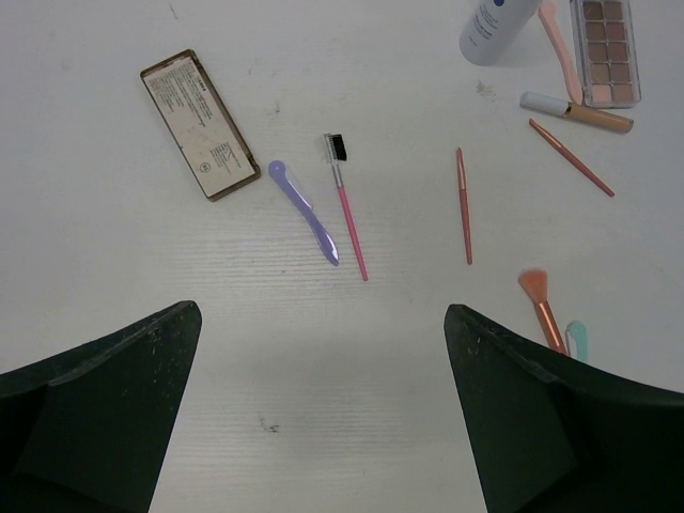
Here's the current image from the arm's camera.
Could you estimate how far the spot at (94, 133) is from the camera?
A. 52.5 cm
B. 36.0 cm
B
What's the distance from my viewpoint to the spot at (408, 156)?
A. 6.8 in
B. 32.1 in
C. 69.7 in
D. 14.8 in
D
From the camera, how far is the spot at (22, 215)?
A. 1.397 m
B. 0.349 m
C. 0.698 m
B
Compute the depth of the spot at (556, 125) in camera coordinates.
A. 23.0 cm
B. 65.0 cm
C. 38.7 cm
C
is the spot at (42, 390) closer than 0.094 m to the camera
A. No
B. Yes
B
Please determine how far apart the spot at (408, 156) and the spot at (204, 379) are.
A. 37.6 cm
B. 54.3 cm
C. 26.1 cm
C
